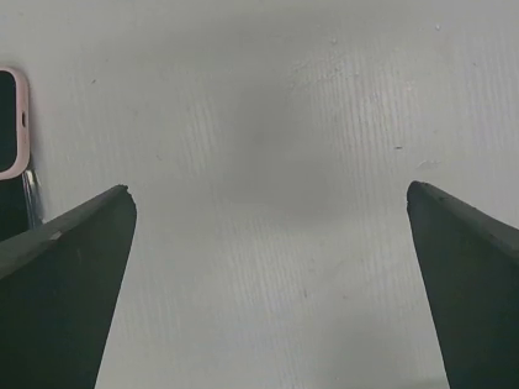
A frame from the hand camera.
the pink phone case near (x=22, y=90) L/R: Left
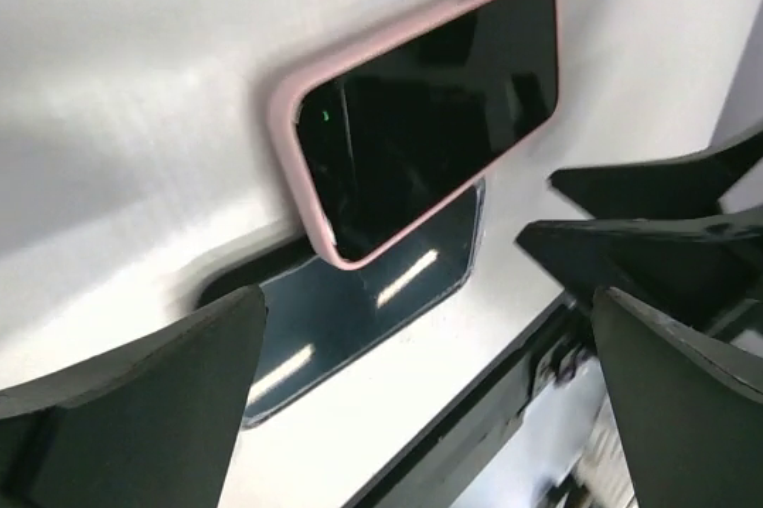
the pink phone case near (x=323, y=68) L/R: Left
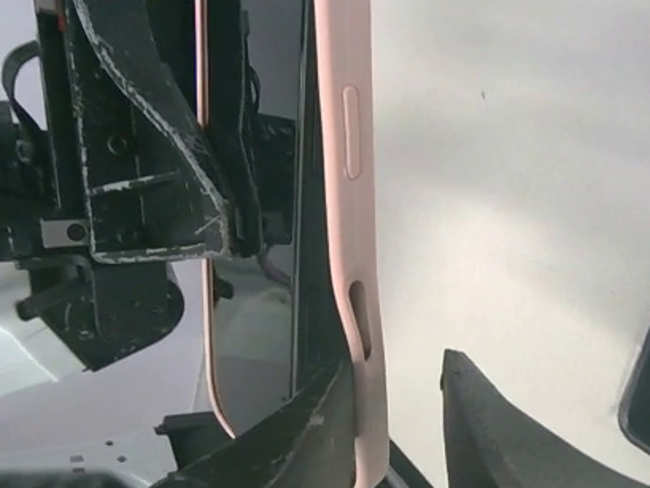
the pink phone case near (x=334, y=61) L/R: Left
